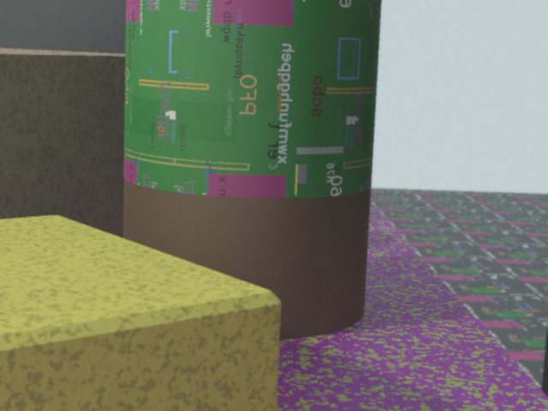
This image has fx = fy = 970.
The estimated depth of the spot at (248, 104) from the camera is 10 inches.
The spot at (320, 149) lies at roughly 10 inches from the camera.
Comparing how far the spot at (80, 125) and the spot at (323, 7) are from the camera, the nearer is the spot at (323, 7).
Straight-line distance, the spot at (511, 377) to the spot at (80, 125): 7 inches.
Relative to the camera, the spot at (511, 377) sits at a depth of 10 inches.
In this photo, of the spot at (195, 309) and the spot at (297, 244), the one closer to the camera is the spot at (195, 309).
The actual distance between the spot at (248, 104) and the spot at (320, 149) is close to 1 inch.
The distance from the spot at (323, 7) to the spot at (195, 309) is 4 inches.
